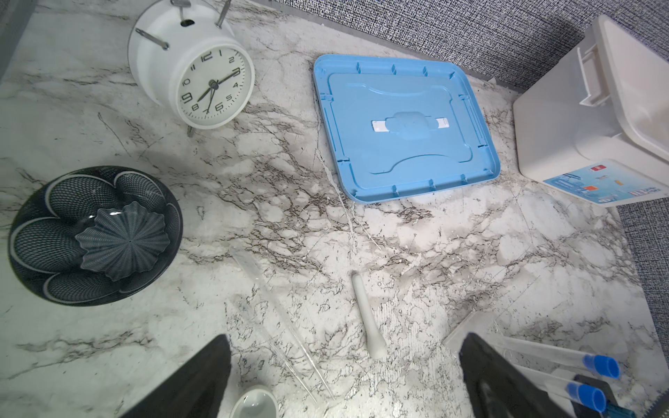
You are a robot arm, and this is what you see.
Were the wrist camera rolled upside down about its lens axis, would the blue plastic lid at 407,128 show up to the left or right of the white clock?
Left

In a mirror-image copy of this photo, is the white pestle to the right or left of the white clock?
Left

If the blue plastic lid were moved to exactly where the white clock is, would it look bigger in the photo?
Yes

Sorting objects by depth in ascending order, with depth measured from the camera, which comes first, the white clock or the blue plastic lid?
The white clock

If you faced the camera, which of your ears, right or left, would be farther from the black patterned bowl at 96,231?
Left

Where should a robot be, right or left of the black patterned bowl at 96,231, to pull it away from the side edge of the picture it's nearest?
Right

